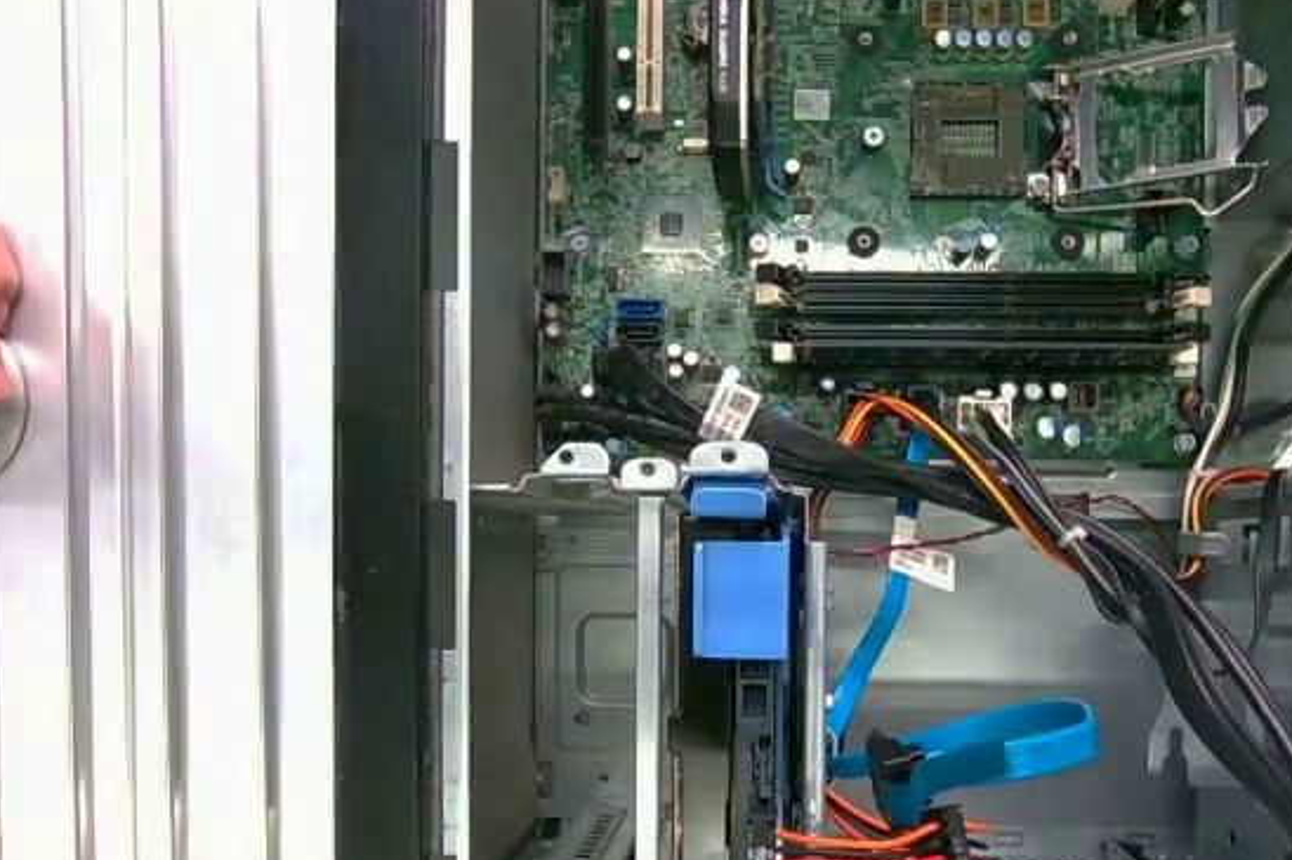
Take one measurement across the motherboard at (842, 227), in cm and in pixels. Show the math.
Actual span ≈ 24.3 cm
Opposite edges: (543, 227), (1203, 227)
Span in the image = 1203 − 543 = 660 px
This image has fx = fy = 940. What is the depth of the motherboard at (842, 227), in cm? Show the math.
Depth = focal length × actual span ÷ span in the image = 940 × 24.3 ÷ 660 = 34.6 cm
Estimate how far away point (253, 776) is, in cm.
37.5
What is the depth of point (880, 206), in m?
0.343
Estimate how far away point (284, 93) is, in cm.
37.2
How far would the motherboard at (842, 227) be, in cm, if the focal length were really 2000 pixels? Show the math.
Depth = focal length × actual span ÷ span in the image = 2000 × 24.3 ÷ 660 = 73.6 cm
